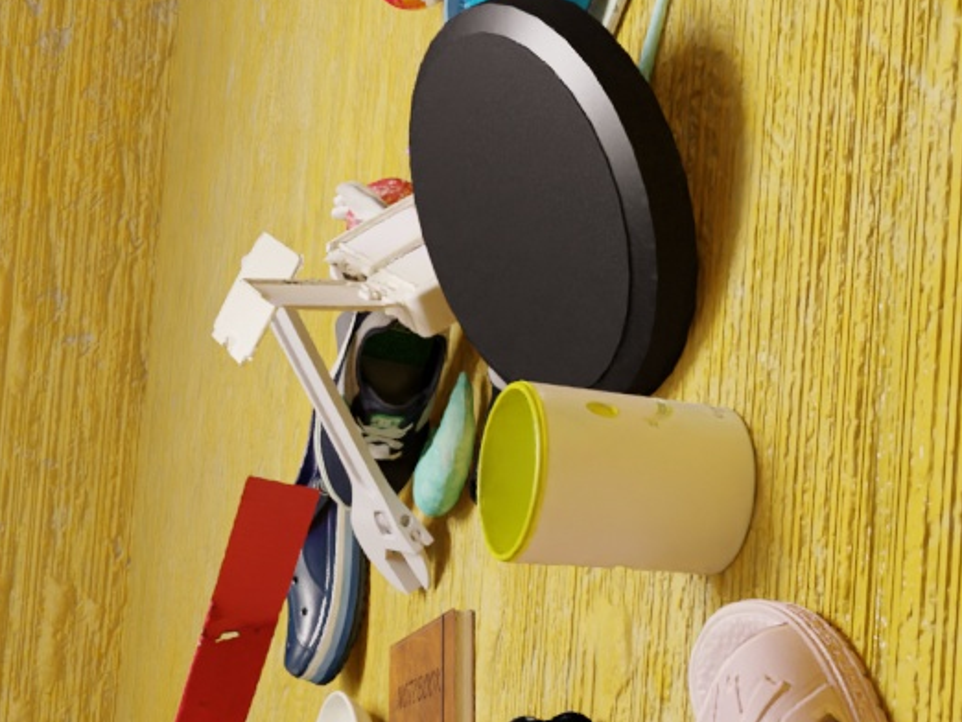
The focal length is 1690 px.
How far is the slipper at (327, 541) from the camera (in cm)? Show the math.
Opposite edges: (315, 424), (292, 677)
True size across the view ≈ 21.4 cm
Apparent size = √((315 − 292)² + (677 − 424)²) = 254 px
Depth = focal length × true size / apparent size = 1690 × 21.4 / 254 = 142.4 cm
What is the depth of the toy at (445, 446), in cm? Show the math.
Opposite edges: (474, 382), (422, 516)
True size across the view ≈ 9.9 cm
Apparent size = √((474 − 422)² + (516 − 382)²) = 144 px
Depth = focal length × true size / apparent size = 1690 × 9.9 / 144 = 116.2 cm
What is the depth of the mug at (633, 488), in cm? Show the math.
Opposite edges: (476, 468), (755, 494)
True size across the view ≈ 12.9 cm
Apparent size = √((755 − 476)² + (494 − 468)²) = 280 px
Depth = focal length × true size / apparent size = 1690 × 12.9 / 280 = 77.9 cm
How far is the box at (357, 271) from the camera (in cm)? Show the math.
Opposite edges: (211, 333), (444, 300)
True size across the view ≈ 14.8 cm
Apparent size = √((444 − 211)² + (333 − 300)²) = 235 px
Depth = focal length × true size / apparent size = 1690 × 14.8 / 235 = 106.4 cm
